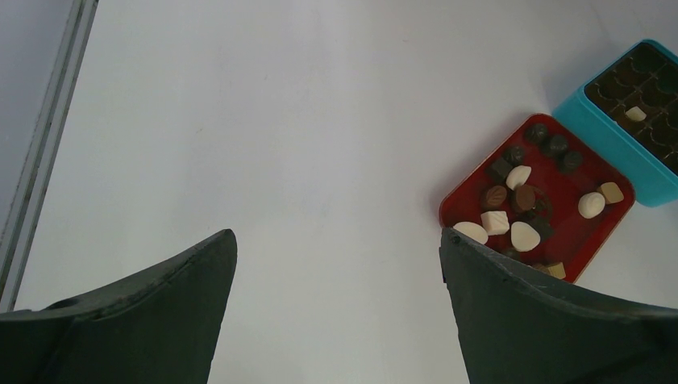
Question: Is it more than 1 meter from the camera to the point at x=592, y=191?
A) No
B) Yes
Answer: A)

Question: Of the two, the point at x=243, y=294 and the point at x=380, y=99, which is closest to the camera?
A) the point at x=380, y=99
B) the point at x=243, y=294
Answer: B)

Question: Camera-to-red tray at x=562, y=219 range?
A) 0.431 meters
B) 0.898 meters
C) 3.898 meters
D) 1.871 meters
Answer: A)

Question: What is the depth value of the point at x=228, y=73?
A) 0.892 meters
B) 0.463 meters
C) 0.240 meters
Answer: B)

Question: Which of the point at x=409, y=44 and the point at x=339, y=361 is at the greater distance from the camera?
A) the point at x=409, y=44
B) the point at x=339, y=361
Answer: A)

Question: How far into the scene is the point at x=368, y=265, counting from the camera?
A) 0.386 meters
B) 0.181 meters
Answer: A)

Question: How distant is the red tray at x=562, y=219 from the point at x=228, y=73?
A) 0.904 meters
B) 0.471 meters
Answer: B)

